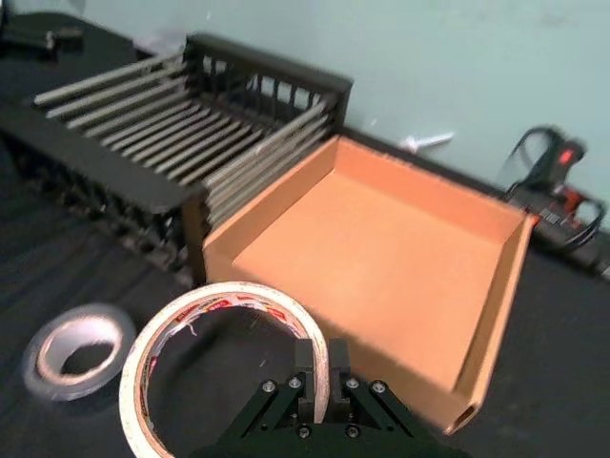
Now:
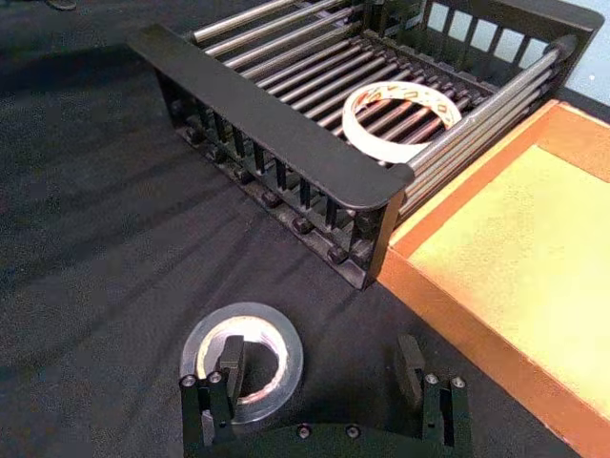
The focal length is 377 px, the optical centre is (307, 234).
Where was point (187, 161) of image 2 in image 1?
[37, 208]
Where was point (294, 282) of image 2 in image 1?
[136, 291]
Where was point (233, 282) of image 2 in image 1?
[80, 299]
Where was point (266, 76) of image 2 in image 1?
[112, 133]
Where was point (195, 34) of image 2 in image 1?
[36, 101]
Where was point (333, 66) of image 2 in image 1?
[175, 122]
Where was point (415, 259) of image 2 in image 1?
[238, 260]
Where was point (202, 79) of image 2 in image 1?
[36, 133]
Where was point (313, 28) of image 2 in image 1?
[155, 92]
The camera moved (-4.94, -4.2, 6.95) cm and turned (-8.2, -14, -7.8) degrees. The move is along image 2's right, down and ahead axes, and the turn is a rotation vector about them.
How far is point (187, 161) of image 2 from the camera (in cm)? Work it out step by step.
In image 1: (37, 208)
Lens distortion: small
With the camera's turn undone = (37, 208) rotated by (8.2, 14, 7.8) degrees = (161, 132)
Disparity in y = 132 − 161 = -29 px
Pixels from centre = 132 − 234 = -102 px
Depth = (focal length × move down − pixels from centre × move ahead) / disparity = (377 × (-4.2) − (-102) × 6.95) / (-29) = (-1583.4 − (-708.9)) / (-29) = -874.5 / (-29) = 30.2 cm
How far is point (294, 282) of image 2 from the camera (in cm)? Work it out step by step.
In image 1: (136, 291)
Lens distortion: small
With the camera's turn undone = (136, 291) rotated by (8.2, 14, 7.8) degrees = (236, 219)
Disparity in y = 219 − 282 = -63 px
Pixels from centre = 219 − 234 = -15 px
Depth = (focal length × move down − pixels from centre × move ahead) / disparity = (377 × (-4.2) − (-15) × 6.95) / (-63) = (-1583.4 − (-104.25)) / (-63) = -1479.15 / (-63) = 23.5 cm
